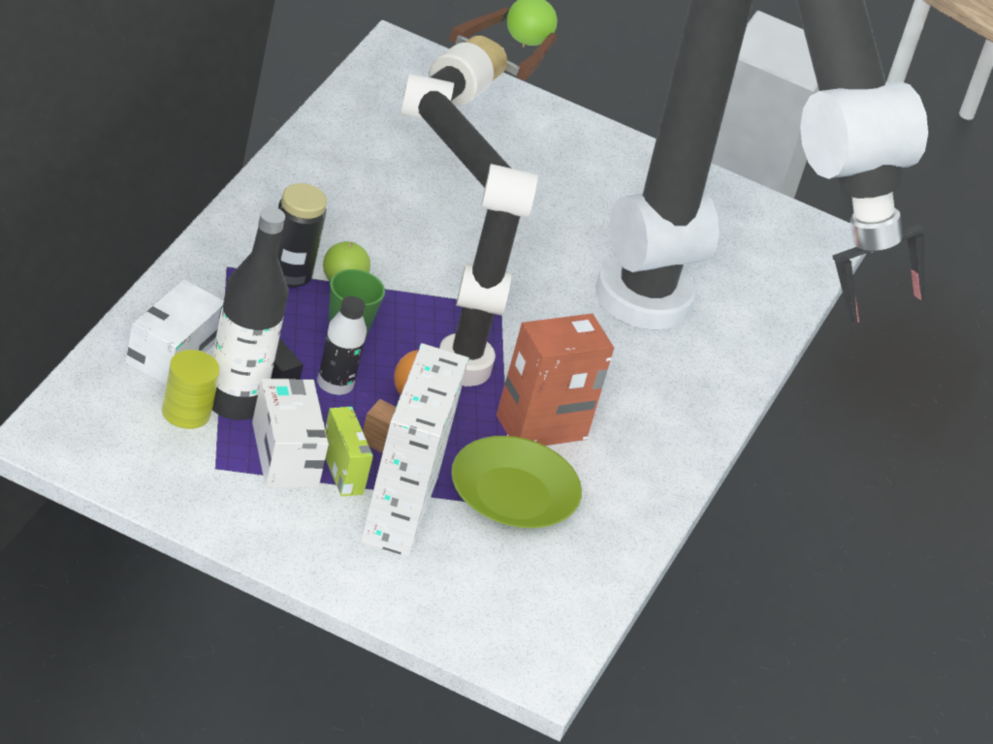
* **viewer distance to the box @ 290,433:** 4.05 metres
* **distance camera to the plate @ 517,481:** 4.17 metres
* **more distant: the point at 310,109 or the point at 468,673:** the point at 310,109
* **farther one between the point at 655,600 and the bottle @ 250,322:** the point at 655,600
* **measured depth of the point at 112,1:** 4.32 metres
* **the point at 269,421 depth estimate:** 4.06 metres
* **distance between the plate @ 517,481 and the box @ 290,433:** 0.31 metres
